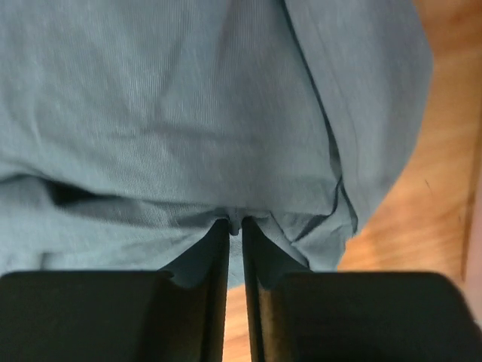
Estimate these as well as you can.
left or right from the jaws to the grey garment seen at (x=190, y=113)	left
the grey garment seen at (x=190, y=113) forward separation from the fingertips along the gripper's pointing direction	12 millimeters
